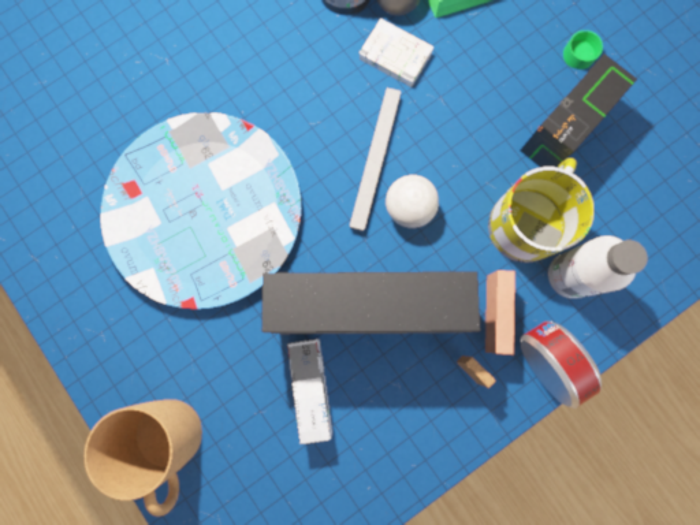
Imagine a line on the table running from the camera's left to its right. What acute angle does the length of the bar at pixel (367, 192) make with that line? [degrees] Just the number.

75

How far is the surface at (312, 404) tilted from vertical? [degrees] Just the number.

90

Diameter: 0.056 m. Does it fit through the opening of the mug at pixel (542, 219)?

yes

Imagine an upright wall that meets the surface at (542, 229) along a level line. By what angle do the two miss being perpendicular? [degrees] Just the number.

0

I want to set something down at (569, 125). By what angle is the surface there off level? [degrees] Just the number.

0

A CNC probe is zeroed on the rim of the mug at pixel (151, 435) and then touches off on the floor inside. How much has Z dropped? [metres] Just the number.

0.099

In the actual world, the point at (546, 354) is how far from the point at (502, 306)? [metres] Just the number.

0.064

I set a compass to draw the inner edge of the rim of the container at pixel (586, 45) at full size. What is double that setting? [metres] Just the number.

0.035

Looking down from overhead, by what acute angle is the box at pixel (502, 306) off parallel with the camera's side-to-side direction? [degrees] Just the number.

86

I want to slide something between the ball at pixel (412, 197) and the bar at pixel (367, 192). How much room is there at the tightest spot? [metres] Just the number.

0.018

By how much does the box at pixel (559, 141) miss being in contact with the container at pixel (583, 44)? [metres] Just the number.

0.023

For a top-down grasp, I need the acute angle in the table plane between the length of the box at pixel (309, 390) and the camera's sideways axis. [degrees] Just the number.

81

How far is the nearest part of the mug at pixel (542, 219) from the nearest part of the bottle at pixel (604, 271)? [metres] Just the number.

0.007

